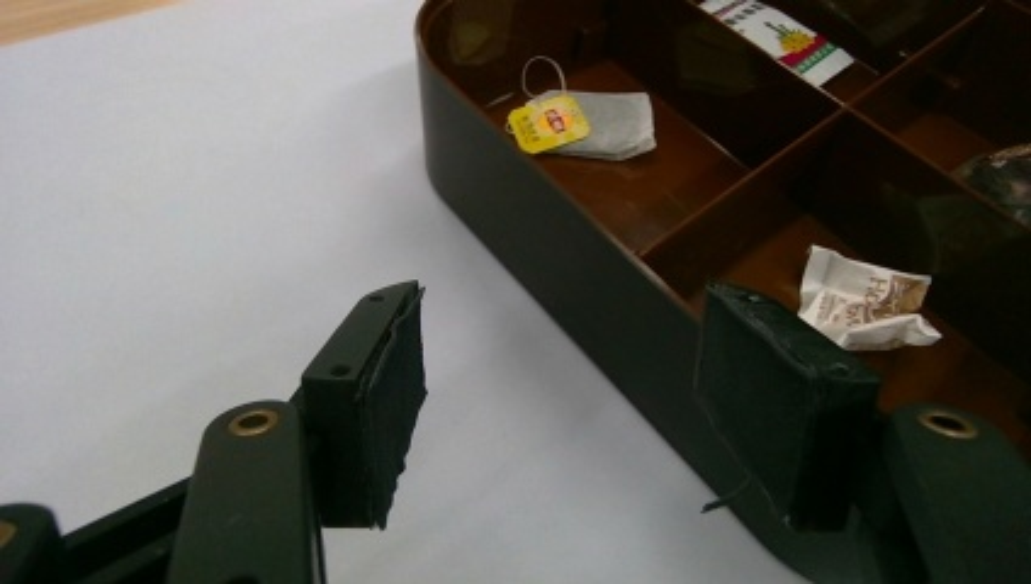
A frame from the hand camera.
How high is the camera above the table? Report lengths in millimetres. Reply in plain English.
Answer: The camera is 174 mm above the table.
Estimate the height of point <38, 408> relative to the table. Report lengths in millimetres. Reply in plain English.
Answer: Measured up from the table, point <38, 408> is at 0 mm.
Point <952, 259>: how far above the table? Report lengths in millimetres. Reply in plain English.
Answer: Relative to the table, the height of point <952, 259> is 26 mm.
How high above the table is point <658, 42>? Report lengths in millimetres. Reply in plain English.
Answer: Measured up from the table, point <658, 42> is at 27 mm.
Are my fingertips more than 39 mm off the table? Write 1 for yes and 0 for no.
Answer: 1
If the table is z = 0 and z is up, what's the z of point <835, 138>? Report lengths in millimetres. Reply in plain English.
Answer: Relative to the table, the height of point <835, 138> is 38 mm.
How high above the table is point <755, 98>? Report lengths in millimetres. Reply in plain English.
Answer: Point <755, 98> is 32 mm above the table.
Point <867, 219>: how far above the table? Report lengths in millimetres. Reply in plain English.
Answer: Point <867, 219> is 18 mm above the table.
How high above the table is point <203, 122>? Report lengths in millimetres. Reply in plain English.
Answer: Measured up from the table, point <203, 122> is at 0 mm.
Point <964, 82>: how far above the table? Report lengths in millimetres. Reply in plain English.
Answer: Measured up from the table, point <964, 82> is at 20 mm.
